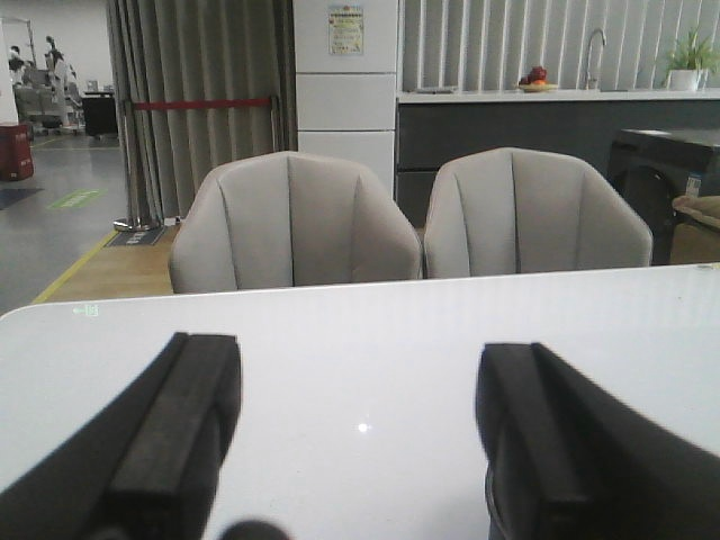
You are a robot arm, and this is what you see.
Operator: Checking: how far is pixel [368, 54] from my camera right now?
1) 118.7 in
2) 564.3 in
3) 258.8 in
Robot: 1)
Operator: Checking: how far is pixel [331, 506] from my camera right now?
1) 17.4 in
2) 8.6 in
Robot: 1)
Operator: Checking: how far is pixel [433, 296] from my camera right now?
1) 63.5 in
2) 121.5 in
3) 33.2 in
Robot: 3)
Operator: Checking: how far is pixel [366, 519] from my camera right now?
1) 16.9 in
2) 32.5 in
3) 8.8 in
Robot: 1)
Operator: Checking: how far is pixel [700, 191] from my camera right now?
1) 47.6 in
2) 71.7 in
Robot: 2)
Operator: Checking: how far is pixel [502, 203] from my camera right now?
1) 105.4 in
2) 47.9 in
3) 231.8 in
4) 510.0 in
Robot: 2)
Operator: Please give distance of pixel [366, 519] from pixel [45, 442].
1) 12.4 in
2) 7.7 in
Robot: 1)
